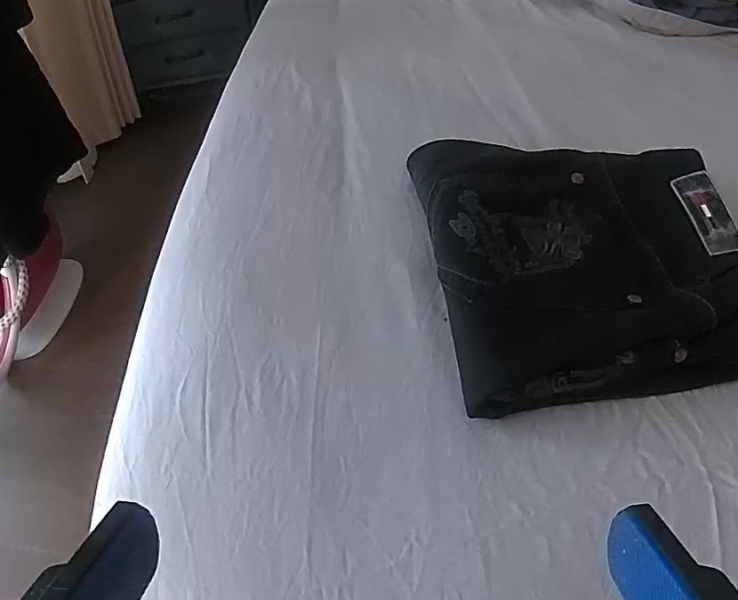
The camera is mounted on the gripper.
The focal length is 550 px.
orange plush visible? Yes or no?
No.

